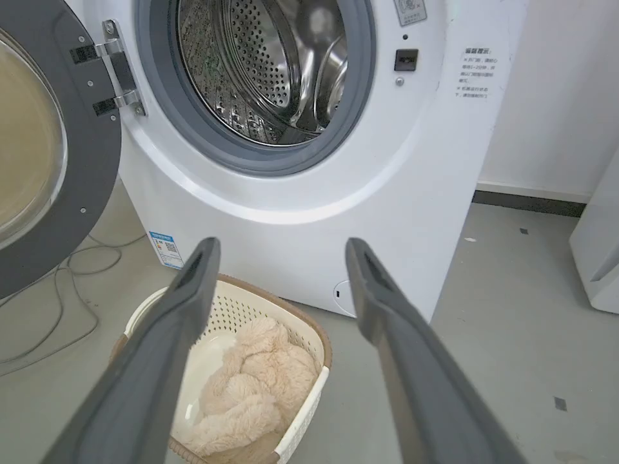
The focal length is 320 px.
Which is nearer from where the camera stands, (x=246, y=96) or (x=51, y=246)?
(x=51, y=246)

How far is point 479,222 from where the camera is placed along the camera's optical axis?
88.5cm

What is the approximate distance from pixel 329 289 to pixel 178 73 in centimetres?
45.6

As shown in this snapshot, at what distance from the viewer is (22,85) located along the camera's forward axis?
1.144ft

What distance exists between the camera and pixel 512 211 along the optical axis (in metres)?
0.914

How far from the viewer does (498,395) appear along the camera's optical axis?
0.543 metres

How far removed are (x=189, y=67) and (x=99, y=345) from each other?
585mm

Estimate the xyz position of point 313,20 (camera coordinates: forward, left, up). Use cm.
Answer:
(68.3, -0.8, 46.0)

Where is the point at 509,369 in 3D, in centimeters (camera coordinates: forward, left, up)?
(57.6, -34.5, -23.8)

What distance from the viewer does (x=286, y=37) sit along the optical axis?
71.4 cm

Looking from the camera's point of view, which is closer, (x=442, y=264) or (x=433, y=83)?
(x=433, y=83)

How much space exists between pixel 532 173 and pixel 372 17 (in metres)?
0.718

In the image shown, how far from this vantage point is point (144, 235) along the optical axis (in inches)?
35.73

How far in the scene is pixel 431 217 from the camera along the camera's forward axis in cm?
43.5

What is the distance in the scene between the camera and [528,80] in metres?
0.726

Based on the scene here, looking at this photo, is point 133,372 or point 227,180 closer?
point 133,372

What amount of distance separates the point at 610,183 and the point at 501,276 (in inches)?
10.29

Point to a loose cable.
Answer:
(26,336)

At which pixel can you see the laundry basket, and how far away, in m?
(309, 336), 0.482 m
